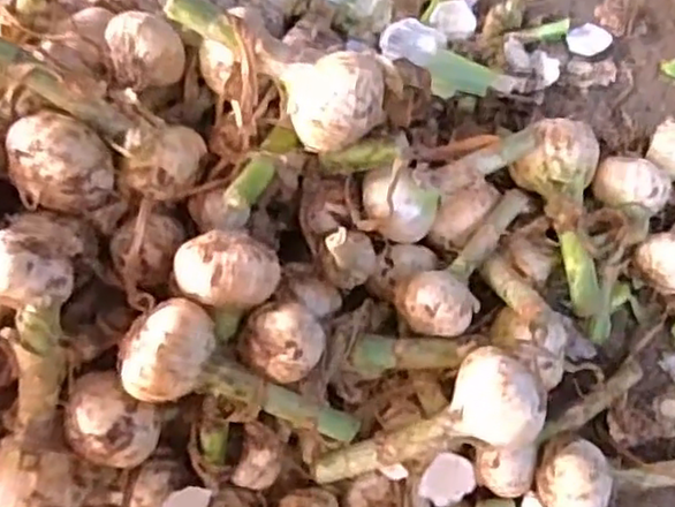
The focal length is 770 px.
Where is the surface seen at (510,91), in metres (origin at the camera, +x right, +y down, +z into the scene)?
(0.138, -0.128, 0.590)

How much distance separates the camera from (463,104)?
58.3cm

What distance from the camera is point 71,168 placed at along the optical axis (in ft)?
1.448

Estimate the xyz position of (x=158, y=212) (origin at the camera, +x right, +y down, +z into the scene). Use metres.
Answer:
(-0.102, -0.025, 0.475)

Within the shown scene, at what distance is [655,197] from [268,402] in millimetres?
296

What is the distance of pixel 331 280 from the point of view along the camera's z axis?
499 mm

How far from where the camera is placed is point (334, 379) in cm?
50.0

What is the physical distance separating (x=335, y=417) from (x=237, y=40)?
0.222 meters

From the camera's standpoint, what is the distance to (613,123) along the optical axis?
58.4 centimetres

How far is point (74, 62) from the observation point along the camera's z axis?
1.593ft

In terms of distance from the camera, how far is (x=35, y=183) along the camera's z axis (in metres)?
0.446

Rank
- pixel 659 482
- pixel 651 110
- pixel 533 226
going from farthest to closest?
pixel 651 110 > pixel 533 226 > pixel 659 482

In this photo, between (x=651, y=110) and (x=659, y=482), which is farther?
(x=651, y=110)

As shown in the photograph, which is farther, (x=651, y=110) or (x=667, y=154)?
(x=651, y=110)

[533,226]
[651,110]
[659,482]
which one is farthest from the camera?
[651,110]

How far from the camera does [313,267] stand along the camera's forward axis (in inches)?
19.47

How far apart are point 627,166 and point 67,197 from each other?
0.352 m

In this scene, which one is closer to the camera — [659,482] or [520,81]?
[659,482]

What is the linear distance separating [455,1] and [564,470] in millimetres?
385

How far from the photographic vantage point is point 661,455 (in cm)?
48.6

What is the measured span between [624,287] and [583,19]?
24.7cm

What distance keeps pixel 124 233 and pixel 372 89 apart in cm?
16.7

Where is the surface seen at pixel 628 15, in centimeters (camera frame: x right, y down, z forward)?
(24.6, -20.2, 61.4)
